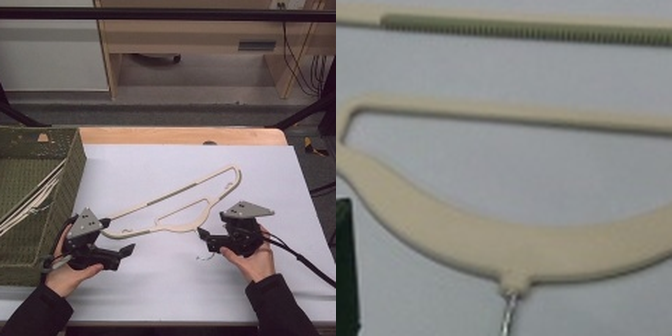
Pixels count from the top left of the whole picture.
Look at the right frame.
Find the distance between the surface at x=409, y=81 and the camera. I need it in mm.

It's roughly 237 mm from the lens.

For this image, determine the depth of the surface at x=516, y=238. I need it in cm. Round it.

19 cm.

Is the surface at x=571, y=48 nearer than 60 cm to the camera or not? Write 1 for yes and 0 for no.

1

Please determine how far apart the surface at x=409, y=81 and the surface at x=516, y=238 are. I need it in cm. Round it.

I'd say 9 cm.

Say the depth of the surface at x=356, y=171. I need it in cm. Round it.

21 cm, roughly.

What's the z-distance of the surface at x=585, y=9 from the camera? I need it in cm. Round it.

26 cm.

